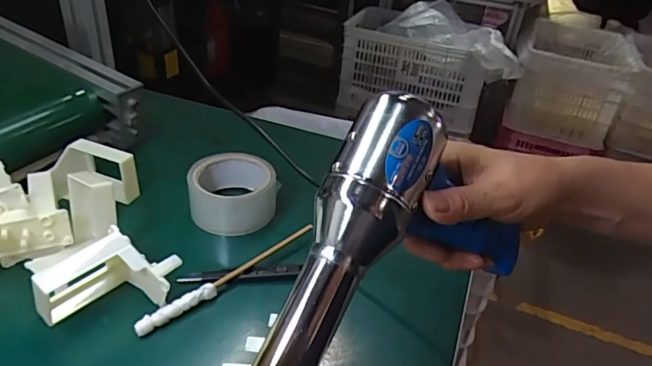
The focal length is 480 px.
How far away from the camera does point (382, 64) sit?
1.839 m

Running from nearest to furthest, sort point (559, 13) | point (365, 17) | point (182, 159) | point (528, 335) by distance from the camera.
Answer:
point (182, 159) → point (528, 335) → point (365, 17) → point (559, 13)

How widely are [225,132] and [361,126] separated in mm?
469

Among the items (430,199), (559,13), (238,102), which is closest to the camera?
(430,199)

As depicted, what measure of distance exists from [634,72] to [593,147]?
0.301 m

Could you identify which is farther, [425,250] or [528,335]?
[528,335]

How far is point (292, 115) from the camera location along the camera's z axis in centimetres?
110.3

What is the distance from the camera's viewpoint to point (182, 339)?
15.70 inches

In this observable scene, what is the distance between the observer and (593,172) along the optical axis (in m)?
0.324

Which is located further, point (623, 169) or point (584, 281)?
point (584, 281)

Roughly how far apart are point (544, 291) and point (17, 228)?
56.64 inches

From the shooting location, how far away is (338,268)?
25.5cm

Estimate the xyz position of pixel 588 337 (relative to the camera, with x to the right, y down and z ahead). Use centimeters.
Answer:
(78.4, 46.3, 144.2)

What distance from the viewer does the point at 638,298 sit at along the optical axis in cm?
143.5

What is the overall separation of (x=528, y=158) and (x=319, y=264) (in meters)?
0.162

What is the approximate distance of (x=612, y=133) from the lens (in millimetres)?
1823

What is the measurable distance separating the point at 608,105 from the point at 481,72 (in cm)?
52.8

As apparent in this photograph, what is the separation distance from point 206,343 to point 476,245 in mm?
232

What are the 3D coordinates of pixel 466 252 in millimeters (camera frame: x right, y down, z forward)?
(91, 46, 314)

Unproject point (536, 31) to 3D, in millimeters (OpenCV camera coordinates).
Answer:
(898, -648, 2062)

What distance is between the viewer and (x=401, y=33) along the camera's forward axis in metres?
1.833

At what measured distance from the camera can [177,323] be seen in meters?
0.411

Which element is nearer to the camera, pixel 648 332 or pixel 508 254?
pixel 508 254
